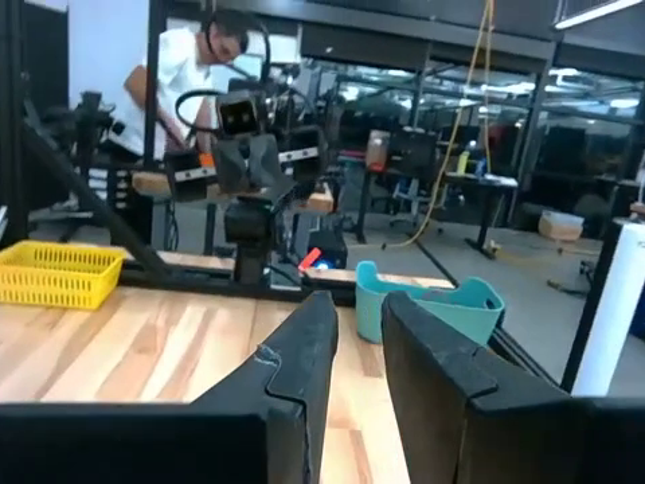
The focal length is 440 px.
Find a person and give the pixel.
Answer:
[183, 79]

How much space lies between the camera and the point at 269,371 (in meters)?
0.07

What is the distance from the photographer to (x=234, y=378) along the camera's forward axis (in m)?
0.07

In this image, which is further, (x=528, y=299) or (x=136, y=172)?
(x=528, y=299)

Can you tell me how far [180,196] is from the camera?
0.51m

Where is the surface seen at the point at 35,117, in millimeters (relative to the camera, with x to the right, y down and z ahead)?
(-415, -180, 627)

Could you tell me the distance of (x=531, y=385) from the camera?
6.3cm

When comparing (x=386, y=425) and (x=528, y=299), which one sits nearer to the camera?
(x=386, y=425)

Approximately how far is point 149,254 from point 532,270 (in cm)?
391.0

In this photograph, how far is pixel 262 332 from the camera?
600mm

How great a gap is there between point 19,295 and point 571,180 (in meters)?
5.02

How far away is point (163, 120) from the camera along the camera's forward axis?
1.91 metres

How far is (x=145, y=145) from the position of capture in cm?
187.2

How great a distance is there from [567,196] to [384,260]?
238.3 cm

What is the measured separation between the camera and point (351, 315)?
69.4 centimetres

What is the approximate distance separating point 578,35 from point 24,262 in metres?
5.02

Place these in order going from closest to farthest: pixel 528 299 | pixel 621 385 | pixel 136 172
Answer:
pixel 136 172 → pixel 621 385 → pixel 528 299

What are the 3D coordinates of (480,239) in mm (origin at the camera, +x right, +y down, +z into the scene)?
(1530, -21, 4237)
